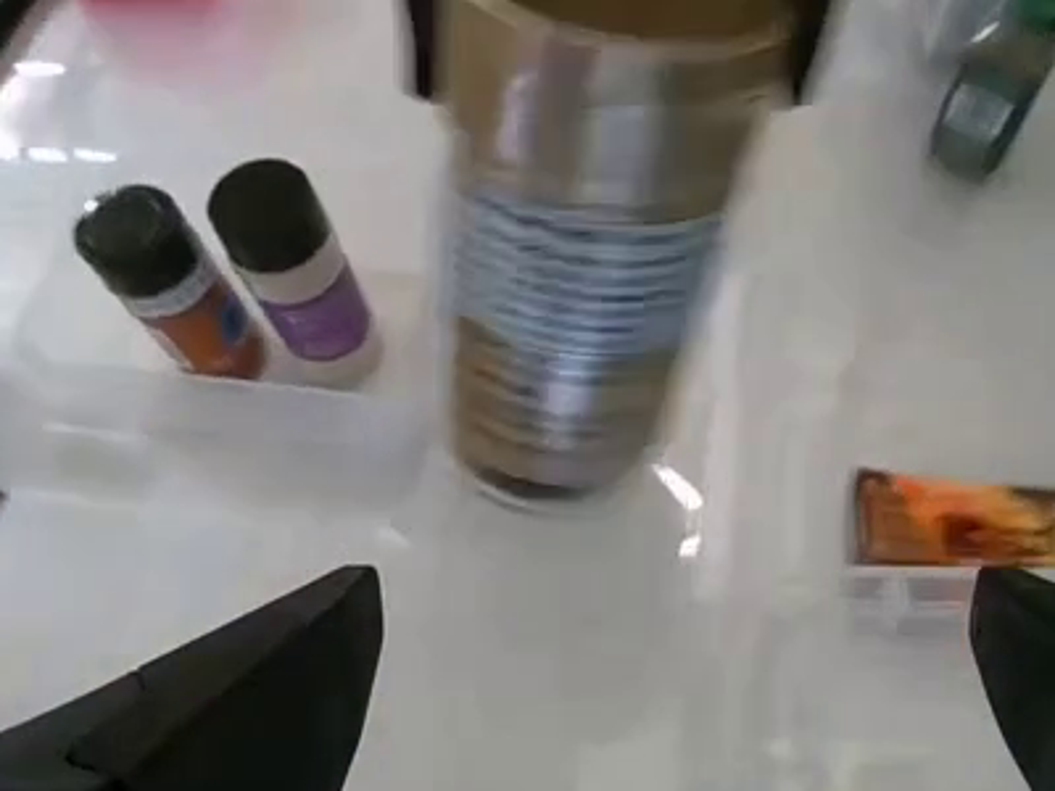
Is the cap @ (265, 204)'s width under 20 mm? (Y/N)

N.

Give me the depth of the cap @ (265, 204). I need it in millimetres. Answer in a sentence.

From where the picture was taken, the cap @ (265, 204) is about 350 mm away.

